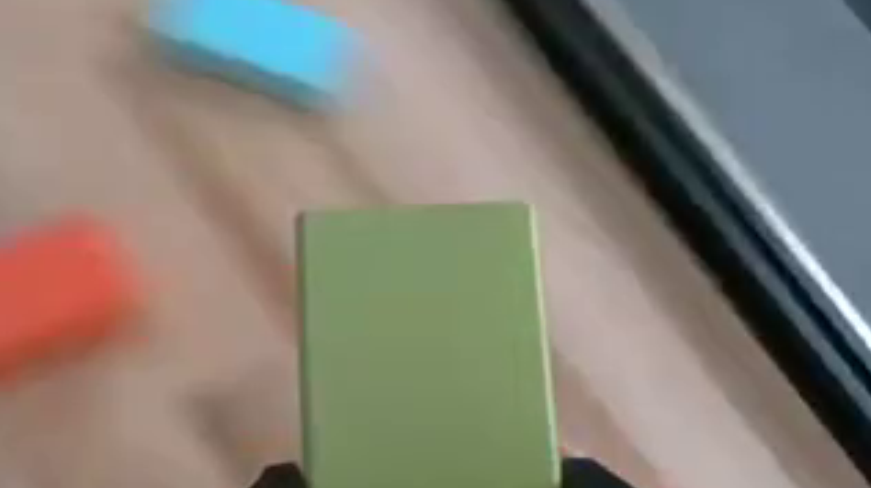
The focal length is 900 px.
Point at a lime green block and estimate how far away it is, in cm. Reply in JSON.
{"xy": [434, 459], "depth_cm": 10.0}
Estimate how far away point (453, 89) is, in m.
0.330
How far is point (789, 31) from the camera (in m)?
1.618
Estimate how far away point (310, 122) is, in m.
0.315
